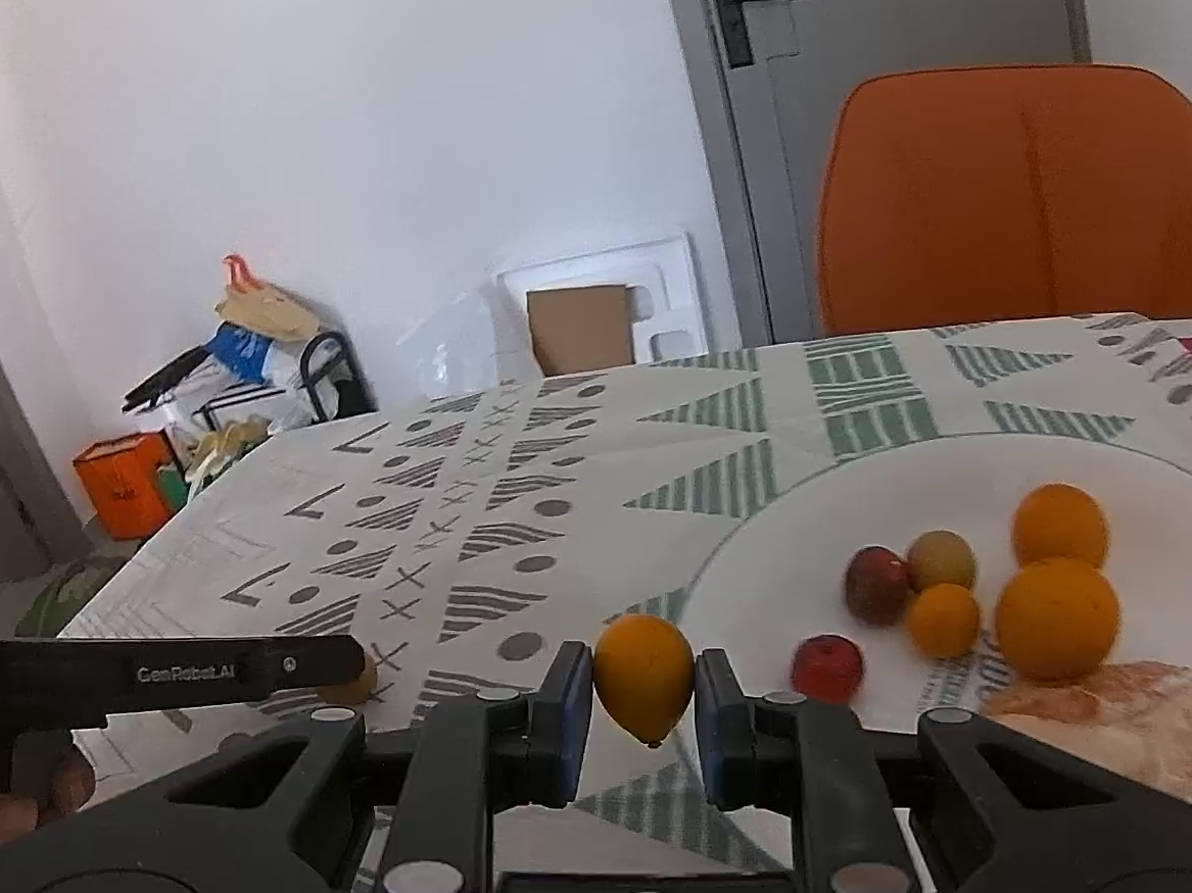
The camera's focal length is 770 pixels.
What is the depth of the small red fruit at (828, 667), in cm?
23.5
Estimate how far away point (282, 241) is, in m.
1.748
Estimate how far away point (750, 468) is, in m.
0.365
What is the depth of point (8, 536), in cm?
213.3
